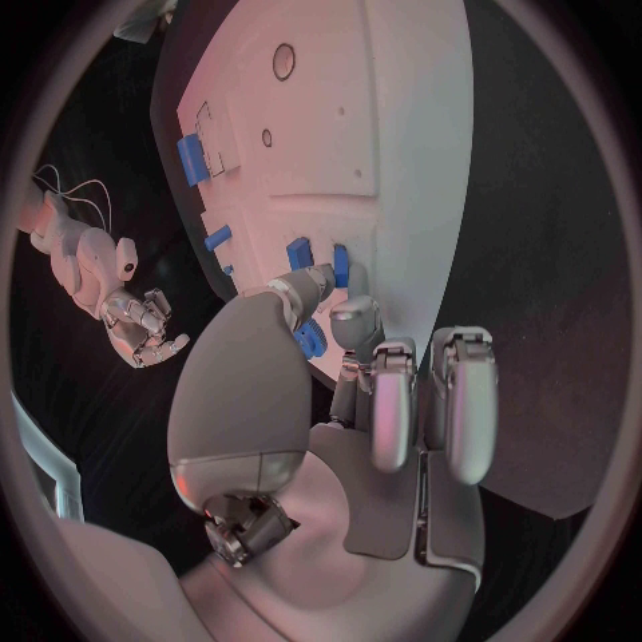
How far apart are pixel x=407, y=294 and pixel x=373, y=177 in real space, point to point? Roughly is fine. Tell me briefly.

They're about 7 cm apart.

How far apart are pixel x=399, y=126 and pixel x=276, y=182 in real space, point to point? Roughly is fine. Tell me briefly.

They're about 11 cm apart.

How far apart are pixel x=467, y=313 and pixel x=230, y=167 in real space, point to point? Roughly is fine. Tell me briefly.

They're about 25 cm apart.

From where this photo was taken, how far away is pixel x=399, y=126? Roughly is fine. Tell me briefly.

That's 7 cm.

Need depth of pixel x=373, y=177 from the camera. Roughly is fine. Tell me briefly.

The depth is 9 cm.

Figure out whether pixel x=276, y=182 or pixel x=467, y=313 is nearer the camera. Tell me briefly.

Pixel x=467, y=313 is closer to the camera.

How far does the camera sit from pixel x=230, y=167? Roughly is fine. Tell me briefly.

Roughly 16 cm.

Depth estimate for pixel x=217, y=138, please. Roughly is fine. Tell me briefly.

Around 14 cm.

